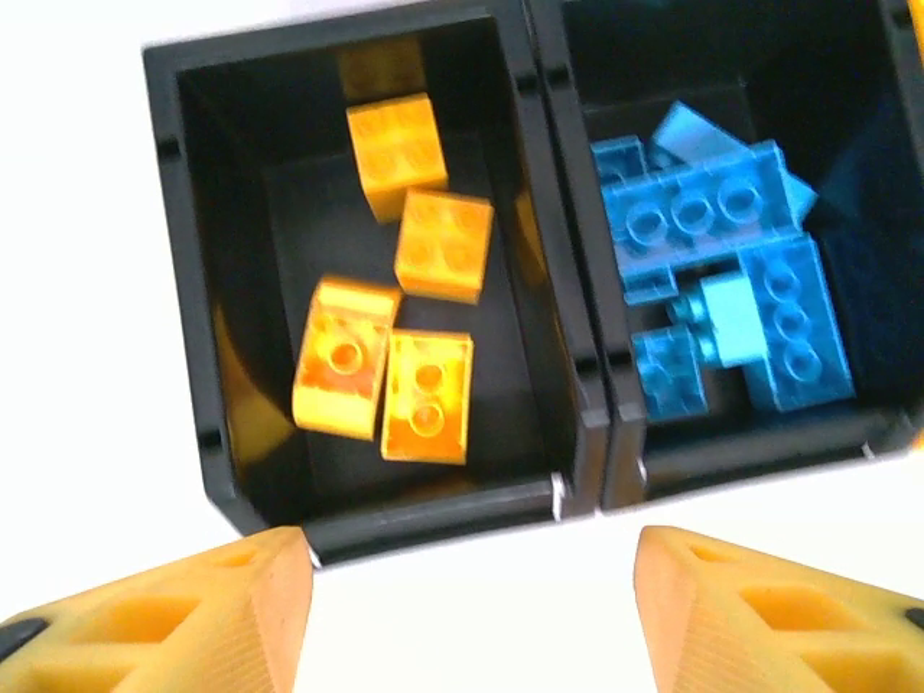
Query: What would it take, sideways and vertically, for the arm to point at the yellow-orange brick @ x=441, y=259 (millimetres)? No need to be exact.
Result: left by 11 mm, then up by 10 mm
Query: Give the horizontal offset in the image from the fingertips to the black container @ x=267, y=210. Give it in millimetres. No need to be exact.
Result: left by 88 mm
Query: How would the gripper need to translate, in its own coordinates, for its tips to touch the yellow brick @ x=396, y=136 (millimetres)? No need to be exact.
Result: left by 28 mm, then up by 51 mm, then forward by 157 mm
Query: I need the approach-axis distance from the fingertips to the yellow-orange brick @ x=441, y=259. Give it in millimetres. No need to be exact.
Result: around 134 mm
